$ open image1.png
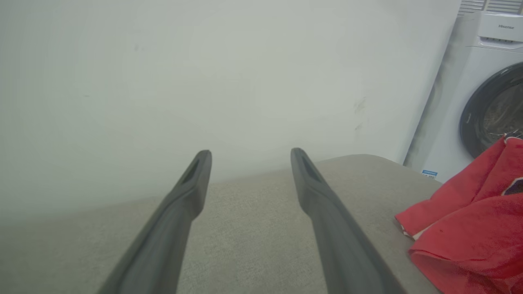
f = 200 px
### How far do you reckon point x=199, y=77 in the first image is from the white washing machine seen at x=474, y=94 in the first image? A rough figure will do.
1.09m

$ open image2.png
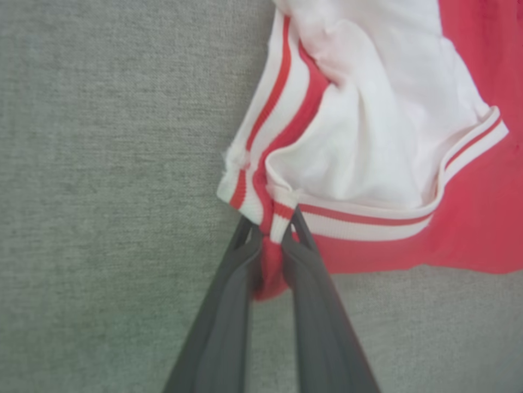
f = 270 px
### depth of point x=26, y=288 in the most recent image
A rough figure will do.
0.11m

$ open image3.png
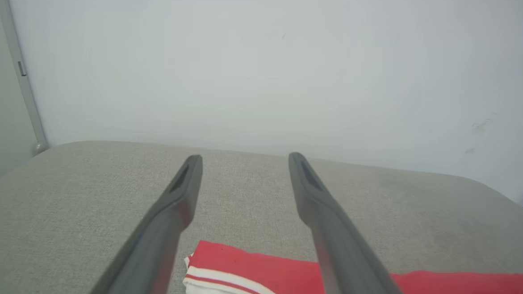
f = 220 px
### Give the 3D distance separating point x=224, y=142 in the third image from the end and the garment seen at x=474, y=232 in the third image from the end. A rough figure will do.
0.49m

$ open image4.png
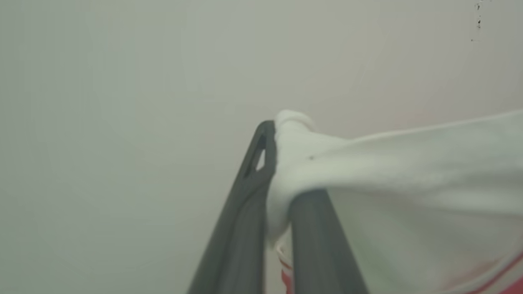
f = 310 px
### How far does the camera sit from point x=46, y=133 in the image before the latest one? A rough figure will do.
0.64m

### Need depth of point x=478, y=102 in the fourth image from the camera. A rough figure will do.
0.32m

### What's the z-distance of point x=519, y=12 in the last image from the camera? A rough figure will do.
0.29m

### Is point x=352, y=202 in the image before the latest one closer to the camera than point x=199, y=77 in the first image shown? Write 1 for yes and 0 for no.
1

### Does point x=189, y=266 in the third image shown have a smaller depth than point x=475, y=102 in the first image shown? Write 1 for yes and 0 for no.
1

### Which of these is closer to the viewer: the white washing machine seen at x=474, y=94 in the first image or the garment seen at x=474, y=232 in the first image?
The garment

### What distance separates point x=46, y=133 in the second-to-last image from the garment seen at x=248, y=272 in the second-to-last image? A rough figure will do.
0.78m

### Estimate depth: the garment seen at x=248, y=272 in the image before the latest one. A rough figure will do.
0.24m

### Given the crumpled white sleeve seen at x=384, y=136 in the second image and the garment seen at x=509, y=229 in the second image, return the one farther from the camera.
The garment

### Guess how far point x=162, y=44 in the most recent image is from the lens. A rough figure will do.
0.33m

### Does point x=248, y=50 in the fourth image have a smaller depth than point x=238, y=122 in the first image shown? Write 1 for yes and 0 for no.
1

